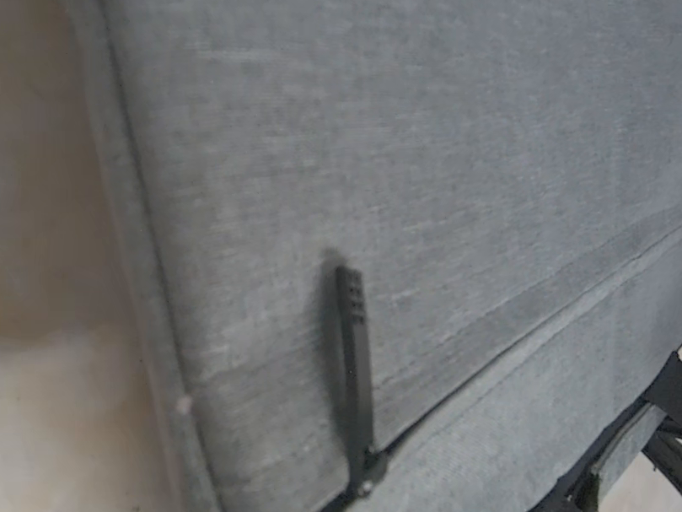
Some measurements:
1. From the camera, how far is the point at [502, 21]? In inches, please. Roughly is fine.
roughly 5 in
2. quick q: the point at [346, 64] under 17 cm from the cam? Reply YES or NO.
YES
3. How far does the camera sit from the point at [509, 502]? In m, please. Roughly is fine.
roughly 0.16 m
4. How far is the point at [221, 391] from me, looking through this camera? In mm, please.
roughly 80 mm
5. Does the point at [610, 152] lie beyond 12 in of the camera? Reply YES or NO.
NO
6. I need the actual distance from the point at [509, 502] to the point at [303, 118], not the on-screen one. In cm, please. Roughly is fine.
roughly 12 cm
